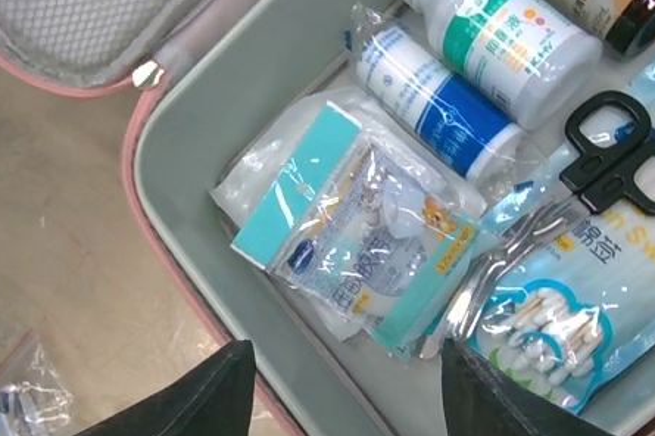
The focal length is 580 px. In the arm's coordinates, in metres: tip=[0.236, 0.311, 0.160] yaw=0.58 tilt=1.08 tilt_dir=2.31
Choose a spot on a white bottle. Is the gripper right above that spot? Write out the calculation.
White bottle: at (510, 43)
Spot straight below the gripper: (430, 370)
Offset right in the image ≈ 0.045 m
Offset up in the image ≈ 0.132 m
Image right, in the arm's axes = (cos(yaw), sin(yaw)) = (cos(0.58), sin(0.58)) = (0.836, 0.548)
Image up, in the arm's axes = (-sin(yaw), cos(yaw)) = (-0.548, 0.836)
Move = offset right × image right + offset up × image up = 0.045 × (0.836, 0.548) + 0.132 × (-0.548, 0.836) = (-0.035, 0.135) m
Target = tip + move = (0.236, 0.311) + (-0.035, 0.135) = (0.201, 0.446) m
Distance to move = √((-0.035)² + 0.135²) = 0.139 m
Lined up (within 0.02 m)? 0.139 ≥ 0.02, so no
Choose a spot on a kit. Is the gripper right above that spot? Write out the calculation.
Kit: at (236, 31)
Spot straight below the gripper: (430, 370)
Offset right in the image ≈ -0.062 m
Offset up in the image ≈ 0.135 m
Image right, in the arm's axes = (cos(yaw), sin(yaw)) = (cos(0.58), sin(0.58)) = (0.836, 0.548)
Image up, in the arm's axes = (-sin(yaw), cos(yaw)) = (-0.548, 0.836)
Move = offset right × image right + offset up × image up = -0.062 × (0.836, 0.548) + 0.135 × (-0.548, 0.836) = (-0.126, 0.079) m
Target = tip + move = (0.236, 0.311) + (-0.126, 0.079) = (0.110, 0.390) m
Distance to move = √((-0.126)² + 0.079²) = 0.149 m
Lined up (within 0.02 m)? 0.149 ≥ 0.02, so no
